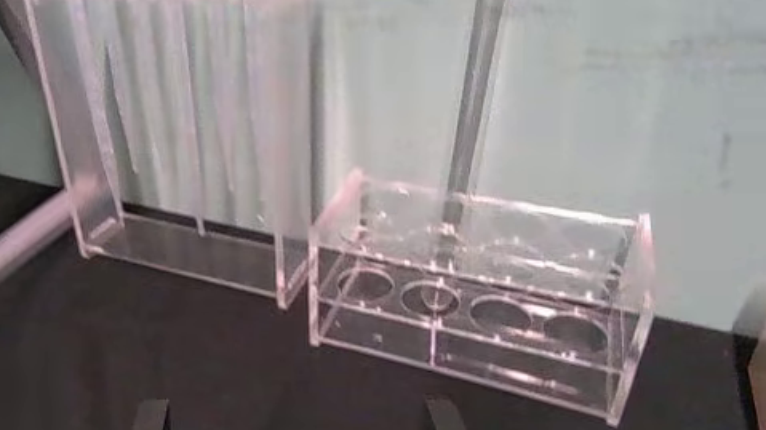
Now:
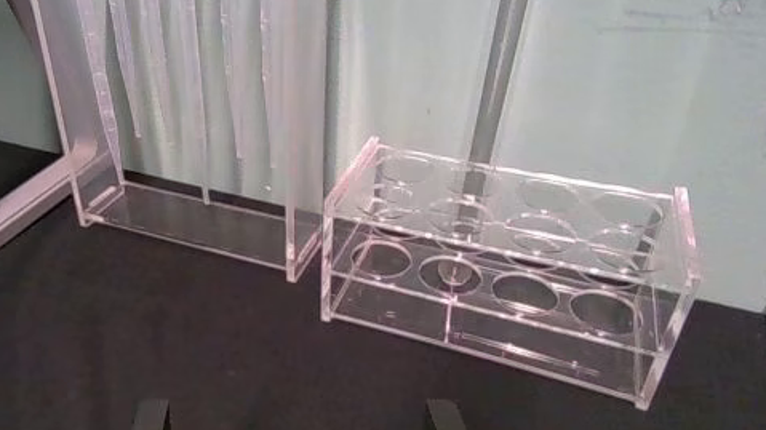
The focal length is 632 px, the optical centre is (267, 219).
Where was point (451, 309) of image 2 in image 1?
[435, 332]
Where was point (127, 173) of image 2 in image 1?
[125, 205]
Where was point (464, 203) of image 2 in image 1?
[442, 232]
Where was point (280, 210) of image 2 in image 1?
[270, 239]
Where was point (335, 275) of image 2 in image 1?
[322, 301]
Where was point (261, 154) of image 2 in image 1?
[253, 186]
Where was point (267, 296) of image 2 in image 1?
[259, 322]
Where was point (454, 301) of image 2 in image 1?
[437, 324]
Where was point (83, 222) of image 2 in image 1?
[85, 254]
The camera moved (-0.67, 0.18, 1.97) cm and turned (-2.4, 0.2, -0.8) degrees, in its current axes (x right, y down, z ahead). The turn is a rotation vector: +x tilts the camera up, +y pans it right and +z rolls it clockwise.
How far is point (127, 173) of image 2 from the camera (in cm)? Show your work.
In image 1: (125, 205)
Lens distortion: small
Without the rotation = (125, 205) rotated by (2.4, -0.2, 0.8) degrees = (123, 176)
Disparity in x = 123 − 127 = -4 px, too small to triangulate
Estimated depth ≈ 45.9 cm
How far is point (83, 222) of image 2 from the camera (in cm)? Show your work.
In image 1: (85, 254)
Lens distortion: small
Without the rotation = (85, 254) rotated by (2.4, -0.2, 0.8) degrees = (83, 225)
Disparity in y = 225 − 222 = 3 px, too small to triangulate
Estimated depth ≈ 41.0 cm
